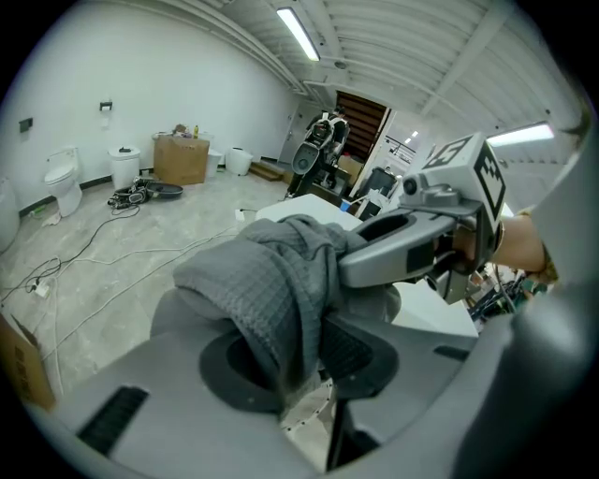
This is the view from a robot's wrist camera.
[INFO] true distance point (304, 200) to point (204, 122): 260.9 cm
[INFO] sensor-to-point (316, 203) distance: 92.2 cm
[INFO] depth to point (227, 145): 248.9 cm
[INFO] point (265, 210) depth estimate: 55.5 cm
